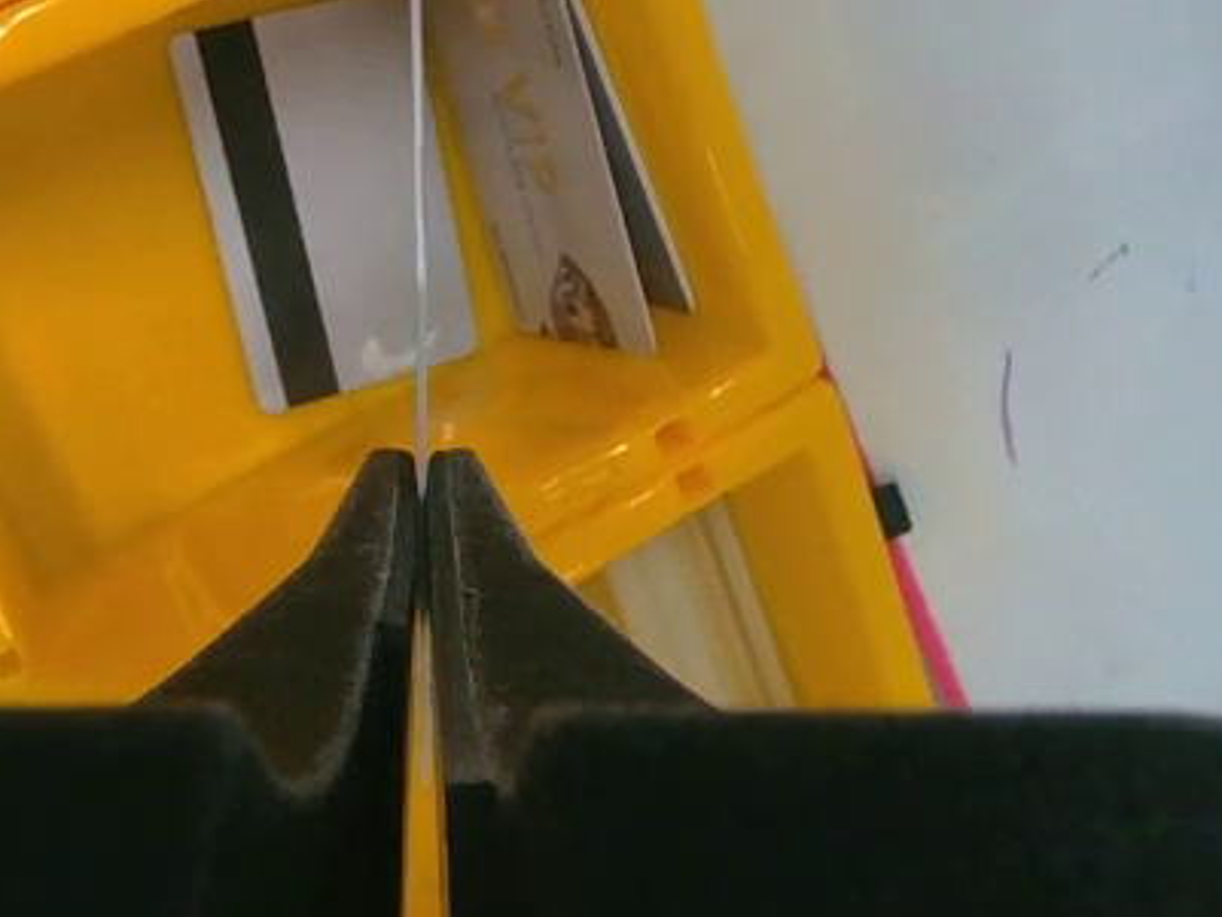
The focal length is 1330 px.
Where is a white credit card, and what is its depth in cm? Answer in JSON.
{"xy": [300, 80], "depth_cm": 28.6}
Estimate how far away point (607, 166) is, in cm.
25.7
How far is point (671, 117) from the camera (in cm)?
24.2
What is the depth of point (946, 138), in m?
0.276
